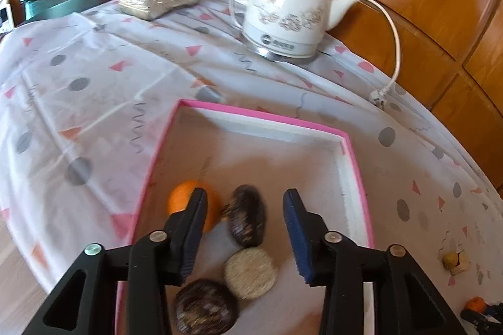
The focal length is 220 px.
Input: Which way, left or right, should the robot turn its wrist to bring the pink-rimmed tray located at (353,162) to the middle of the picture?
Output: right
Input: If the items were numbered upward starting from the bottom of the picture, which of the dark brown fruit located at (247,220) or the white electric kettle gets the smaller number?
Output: the dark brown fruit
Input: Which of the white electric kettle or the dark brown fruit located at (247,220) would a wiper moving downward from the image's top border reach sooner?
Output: the white electric kettle
